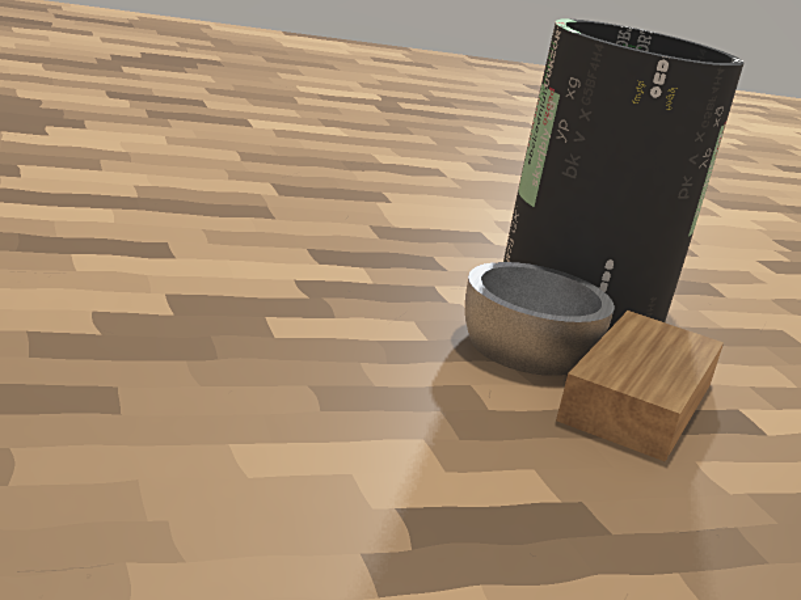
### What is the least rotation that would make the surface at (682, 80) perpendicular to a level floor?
0 degrees.

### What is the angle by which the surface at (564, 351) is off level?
78 degrees.

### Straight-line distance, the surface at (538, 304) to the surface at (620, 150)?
0.062 m.

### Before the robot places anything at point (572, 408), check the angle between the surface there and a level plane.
90 degrees.

